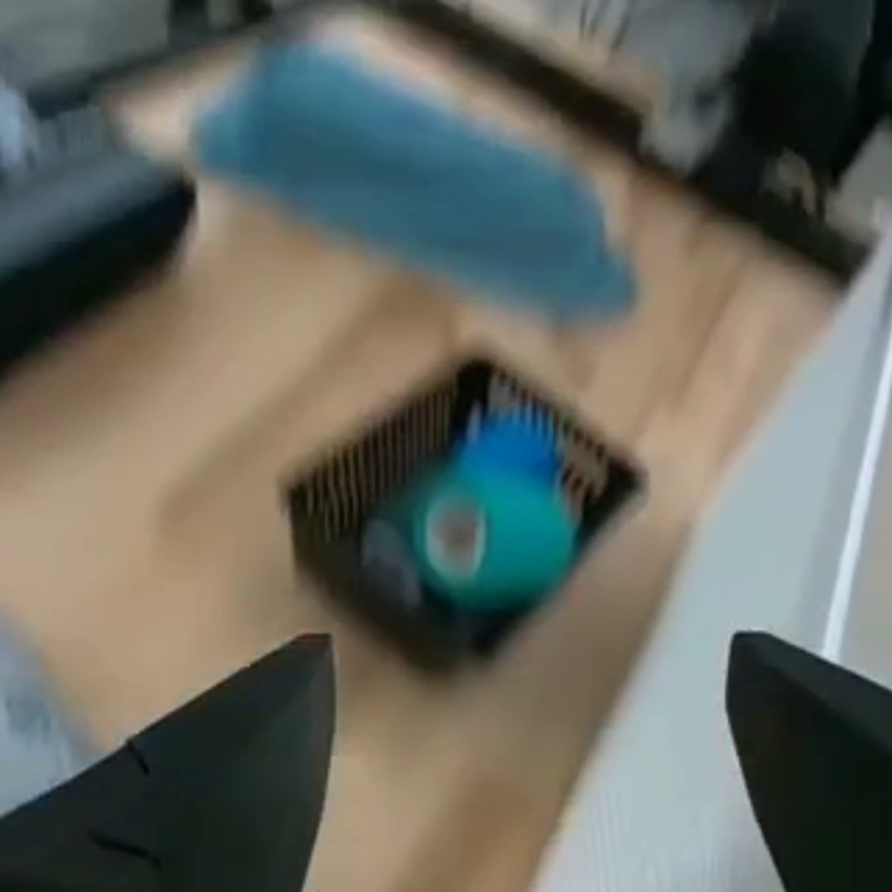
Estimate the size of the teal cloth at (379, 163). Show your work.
True span ≈ 29.0 cm
Edges: (230, 90), (634, 289)
Span in pixels = √((634 − 230)² + (289 − 90)²) = 450 px
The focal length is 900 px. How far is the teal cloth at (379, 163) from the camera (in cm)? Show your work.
Distance from the camera = focal length × true span ÷ span in pixels = 900 × 29.0 ÷ 450 = 58.0 cm
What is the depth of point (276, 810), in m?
0.081
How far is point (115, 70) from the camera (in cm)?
57.9
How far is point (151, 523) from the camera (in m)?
0.396
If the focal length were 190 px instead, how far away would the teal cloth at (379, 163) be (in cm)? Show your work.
Distance from the camera = focal length × true span ÷ span in pixels = 190 × 29.0 ÷ 450 = 12.2 cm
